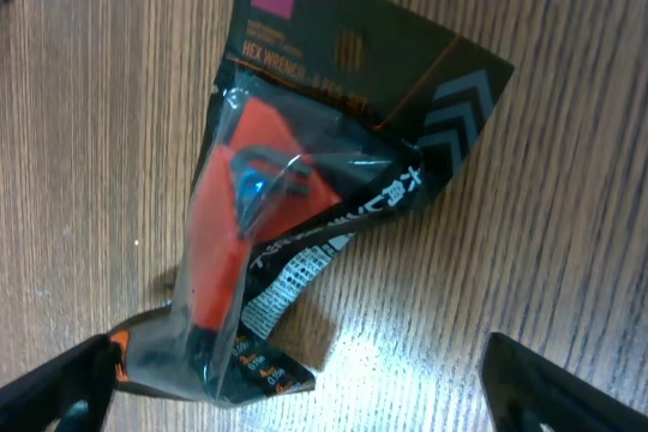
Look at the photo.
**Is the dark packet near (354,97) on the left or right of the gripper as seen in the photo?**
Right.

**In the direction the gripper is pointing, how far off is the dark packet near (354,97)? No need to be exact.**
About 3 cm.

